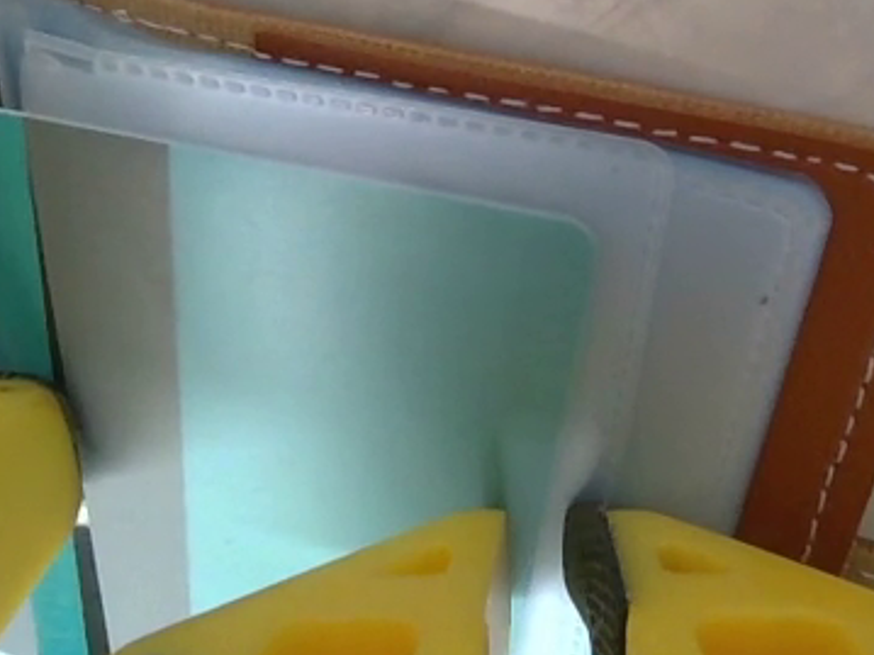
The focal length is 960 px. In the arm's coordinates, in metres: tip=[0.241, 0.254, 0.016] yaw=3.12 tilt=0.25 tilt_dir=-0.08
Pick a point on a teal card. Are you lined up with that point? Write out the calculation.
Teal card: at (381, 342)
Going straight down, the gripper lands at: (554, 558)
Offset right in the picture ≈ -0.015 m
Offset up in the picture ≈ 0.024 m
Picture right, in the arm's axes = (cos(yaw), sin(yaw)) = (cos(3.12), sin(3.12)) = (-1.000, 0.022)
Picture up, in the arm's axes = (-sin(yaw), cos(yaw)) = (-0.022, -1.000)
Move = offset right × picture right + offset up × picture up = -0.015 × (-1.000, 0.022) + 0.024 × (-0.022, -1.000) = (0.014, -0.024) m
New position = tip + move = (0.241, 0.254) + (0.014, -0.024) = (0.255, 0.230) m
Distance to move = √(0.014² + (-0.024)²) = 0.028 m
Lined up (within 0.02 m)? 0.028 ≥ 0.02, so no
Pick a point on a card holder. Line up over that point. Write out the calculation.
Card holder: at (843, 317)
Going straight down, the gripper lands at: (554, 558)
Offset right in the picture ≈ 0.024 m
Offset up in the picture ≈ 0.030 m
Picture right, in the arm's axes = (cos(yaw), sin(yaw)) = (cos(3.12), sin(3.12)) = (-1.000, 0.022)
Picture up, in the arm's axes = (-sin(yaw), cos(yaw)) = (-0.022, -1.000)
Move = offset right × picture right + offset up × picture up = 0.024 × (-1.000, 0.022) + 0.030 × (-0.022, -1.000) = (-0.025, -0.029) m
New position = tip + move = (0.241, 0.254) + (-0.025, -0.029) = (0.216, 0.225) m
Distance to move = √((-0.025)² + (-0.029)²) = 0.038 m
Lined up before the move (within 0.02 m)? 0.038 ≥ 0.02, so no
